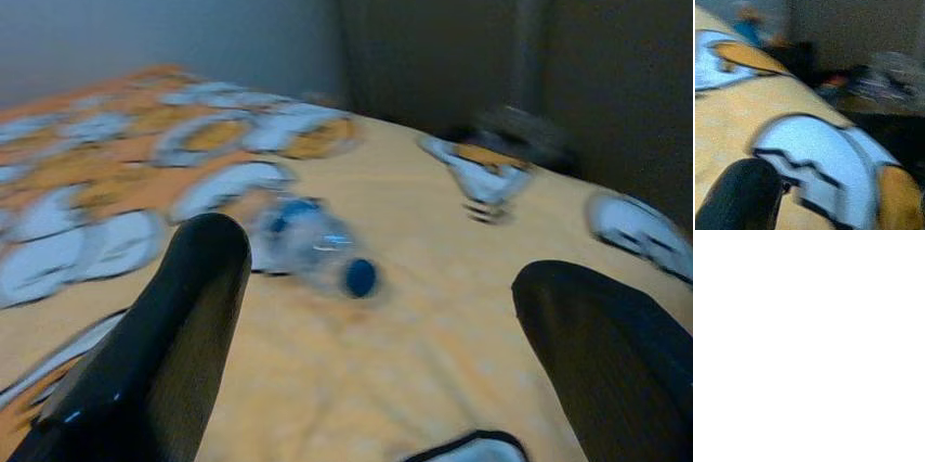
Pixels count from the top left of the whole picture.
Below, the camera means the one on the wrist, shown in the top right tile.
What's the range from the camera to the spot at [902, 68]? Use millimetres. 1092 mm
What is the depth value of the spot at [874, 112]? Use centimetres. 102.6 cm
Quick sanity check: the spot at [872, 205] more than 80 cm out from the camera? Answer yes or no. No
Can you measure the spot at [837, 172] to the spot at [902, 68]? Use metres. 0.818 m
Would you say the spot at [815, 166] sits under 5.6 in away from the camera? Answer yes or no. No
